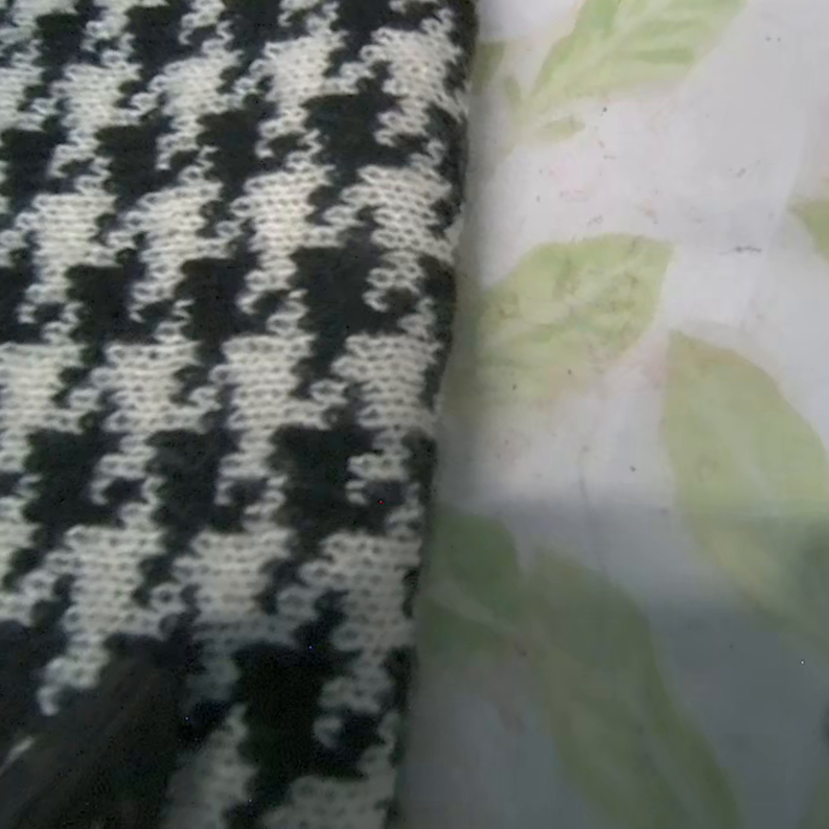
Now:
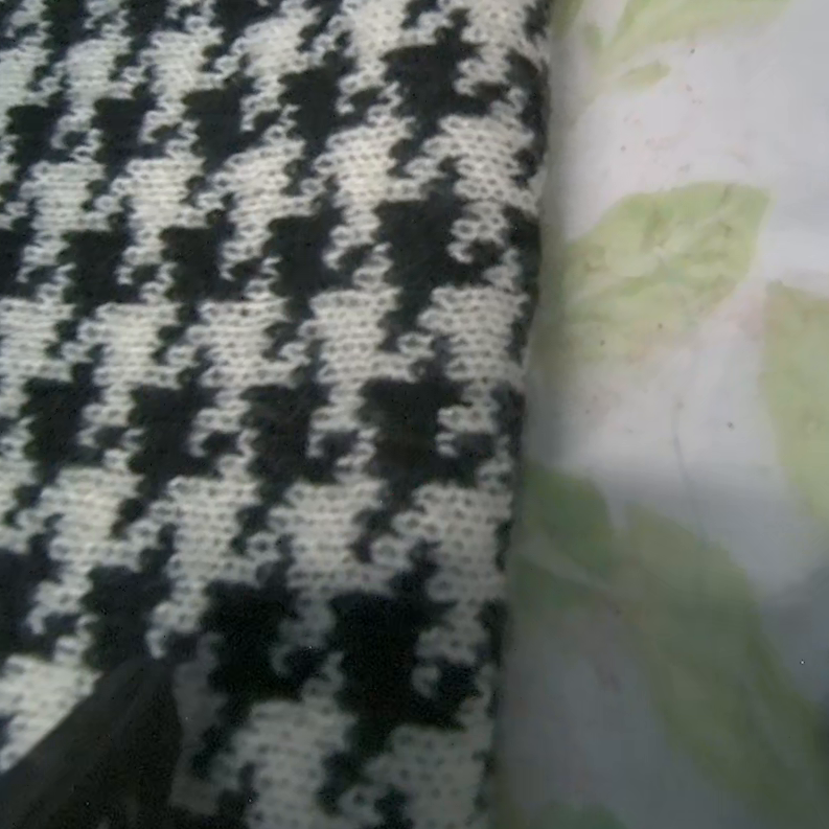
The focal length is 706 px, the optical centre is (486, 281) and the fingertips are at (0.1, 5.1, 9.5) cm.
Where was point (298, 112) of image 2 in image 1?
[216, 153]
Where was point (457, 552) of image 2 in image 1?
[364, 600]
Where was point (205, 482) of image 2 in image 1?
[106, 531]
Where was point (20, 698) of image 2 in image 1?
out of view
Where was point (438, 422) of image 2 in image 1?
[349, 470]
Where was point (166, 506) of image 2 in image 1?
[63, 556]
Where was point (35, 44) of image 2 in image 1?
out of view
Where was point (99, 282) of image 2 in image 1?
out of view
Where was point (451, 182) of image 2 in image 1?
[368, 231]
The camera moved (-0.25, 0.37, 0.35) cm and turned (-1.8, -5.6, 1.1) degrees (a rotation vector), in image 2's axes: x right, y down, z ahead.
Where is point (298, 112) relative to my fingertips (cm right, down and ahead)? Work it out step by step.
In image 1: (216, 153)
Lens distortion: small, but non-square pixels can throw off triangulation
Depth by eye ≈ 12.9 cm
Right of the camera ≈ -3.5 cm
Down from the camera ≈ -2.9 cm
From the fingertips = (right, down, depth) − fingertips = (-3.5, -2.9, 12.9) − (0.1, 5.1, 9.5) = (-3.6, -8.0, 3.4) cm
Would closing now pinch that exact spot? no
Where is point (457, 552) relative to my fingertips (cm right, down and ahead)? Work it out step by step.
In image 1: (364, 600)
Lens distortion: small, but non-square pixels can throw off triangulation
Depth by eye ≈ 9.8 cm
Right of the camera ≈ -0.4 cm
Down from the camera ≈ 3.5 cm
From the fingertips = (right, down, depth) − fingertips = (-0.4, 3.5, 9.8) − (0.1, 5.1, 9.5) = (-0.5, -1.6, 0.3) cm
Would closing now pinch that exact spot? maybe
